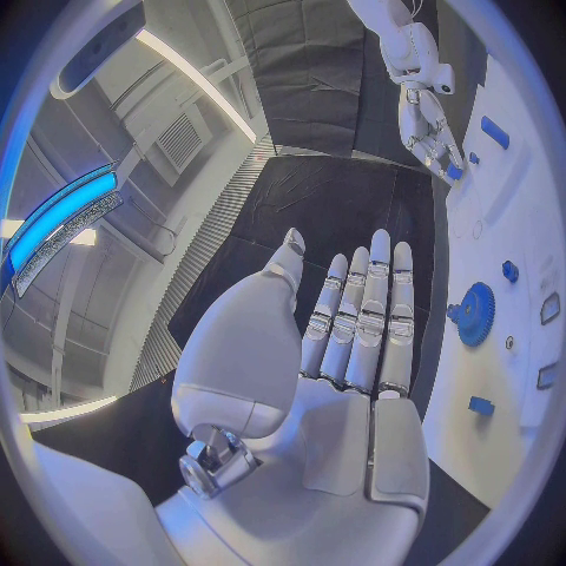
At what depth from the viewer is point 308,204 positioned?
3.260 ft

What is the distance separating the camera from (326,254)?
2.755 feet

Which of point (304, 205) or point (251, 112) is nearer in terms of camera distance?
point (304, 205)

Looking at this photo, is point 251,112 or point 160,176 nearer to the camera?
point 160,176

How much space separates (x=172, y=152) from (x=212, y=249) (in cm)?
126.1

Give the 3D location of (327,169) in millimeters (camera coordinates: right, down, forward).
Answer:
(315, -696, 1060)

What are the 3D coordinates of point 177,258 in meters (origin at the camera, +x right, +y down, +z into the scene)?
(-1.084, -0.208, 1.383)

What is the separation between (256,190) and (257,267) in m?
0.62

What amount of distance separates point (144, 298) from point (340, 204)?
2.00 metres

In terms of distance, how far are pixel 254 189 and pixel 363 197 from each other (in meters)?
0.88

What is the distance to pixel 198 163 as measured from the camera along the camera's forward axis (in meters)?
1.78

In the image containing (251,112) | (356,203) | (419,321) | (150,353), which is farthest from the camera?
(251,112)

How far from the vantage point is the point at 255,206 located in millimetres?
1170

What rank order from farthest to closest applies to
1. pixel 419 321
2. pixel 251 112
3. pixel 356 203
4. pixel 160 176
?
pixel 251 112, pixel 160 176, pixel 356 203, pixel 419 321

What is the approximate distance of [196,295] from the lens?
1.04 m

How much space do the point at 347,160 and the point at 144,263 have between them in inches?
90.97

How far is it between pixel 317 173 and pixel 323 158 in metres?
0.17

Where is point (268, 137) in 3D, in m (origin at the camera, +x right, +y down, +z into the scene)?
(-0.207, -1.427, 1.618)

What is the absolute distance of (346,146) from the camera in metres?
1.07

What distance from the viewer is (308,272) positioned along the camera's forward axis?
83.3 cm

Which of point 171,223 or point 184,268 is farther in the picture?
point 171,223

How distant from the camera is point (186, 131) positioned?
138.8 centimetres

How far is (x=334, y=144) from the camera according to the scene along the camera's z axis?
1.10m
